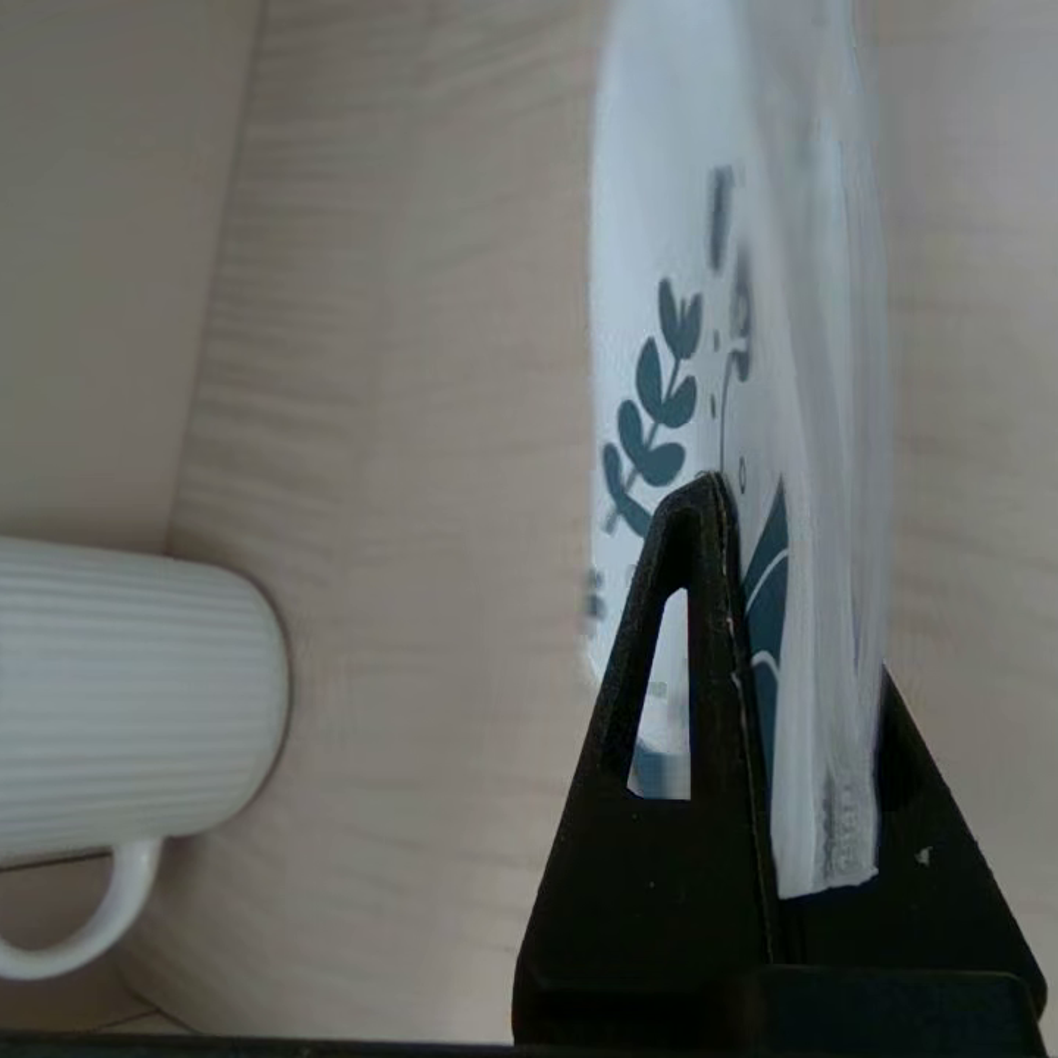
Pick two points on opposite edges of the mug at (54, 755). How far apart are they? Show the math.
Real span ≈ 12.5 cm
Opposite edges: (26, 980), (81, 547)
Apparent span = sqrt((81 - 26)^2 + (980 - 547)^2) = 436 px
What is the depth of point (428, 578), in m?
0.29
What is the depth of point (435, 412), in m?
0.30
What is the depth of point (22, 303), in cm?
32.4
